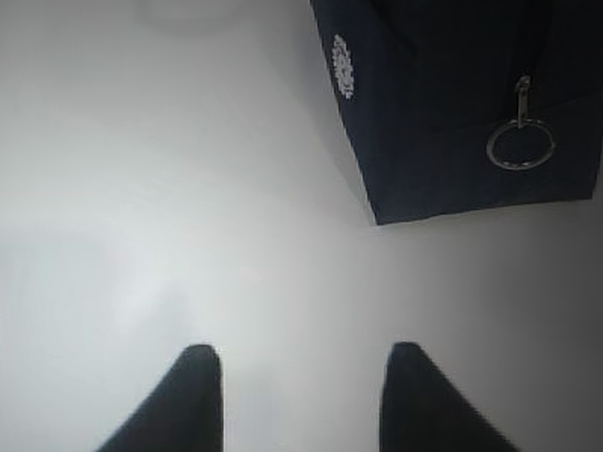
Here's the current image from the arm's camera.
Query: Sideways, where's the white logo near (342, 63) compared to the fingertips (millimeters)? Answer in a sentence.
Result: The left-right offset of the white logo near (342, 63) with respect to the end effector is 27 millimetres right.
